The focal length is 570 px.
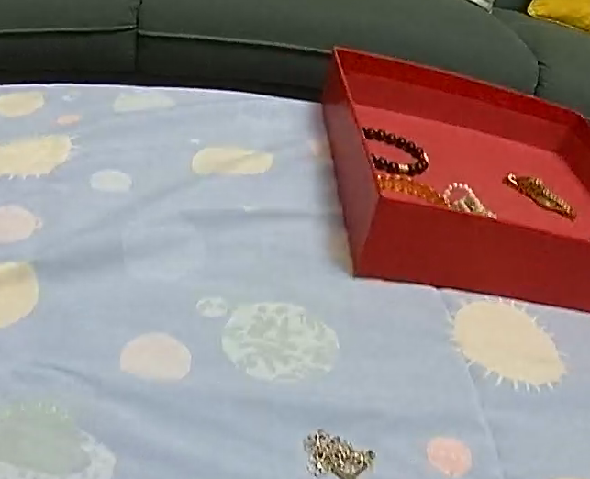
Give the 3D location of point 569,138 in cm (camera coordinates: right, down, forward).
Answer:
(25.4, -10.7, 48.9)

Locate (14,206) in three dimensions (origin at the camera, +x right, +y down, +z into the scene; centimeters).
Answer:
(-15.7, -2.6, 29.6)

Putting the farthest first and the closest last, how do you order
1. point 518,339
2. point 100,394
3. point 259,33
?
point 259,33
point 518,339
point 100,394

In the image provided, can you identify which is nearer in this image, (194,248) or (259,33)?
(194,248)

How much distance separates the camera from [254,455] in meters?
0.196

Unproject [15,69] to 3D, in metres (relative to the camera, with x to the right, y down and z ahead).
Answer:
(-0.480, -0.325, 0.891)

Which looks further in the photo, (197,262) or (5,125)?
(5,125)

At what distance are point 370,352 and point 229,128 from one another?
0.219 metres

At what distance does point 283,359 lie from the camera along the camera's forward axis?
9.31 inches

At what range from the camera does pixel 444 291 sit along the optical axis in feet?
0.970

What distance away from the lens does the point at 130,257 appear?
0.898 ft

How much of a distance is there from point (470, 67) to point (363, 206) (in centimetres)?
76.0

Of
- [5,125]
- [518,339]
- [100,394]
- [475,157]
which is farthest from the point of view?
[475,157]

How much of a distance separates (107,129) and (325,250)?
0.609 ft

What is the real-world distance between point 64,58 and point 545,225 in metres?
0.821

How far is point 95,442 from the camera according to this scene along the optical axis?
188 millimetres

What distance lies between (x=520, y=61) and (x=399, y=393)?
0.912 m

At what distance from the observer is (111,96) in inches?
16.80

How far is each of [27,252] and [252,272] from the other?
0.115 m

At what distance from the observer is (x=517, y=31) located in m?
1.078

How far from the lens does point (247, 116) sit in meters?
0.427

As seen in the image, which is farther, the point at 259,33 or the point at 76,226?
the point at 259,33

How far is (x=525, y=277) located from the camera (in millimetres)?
292
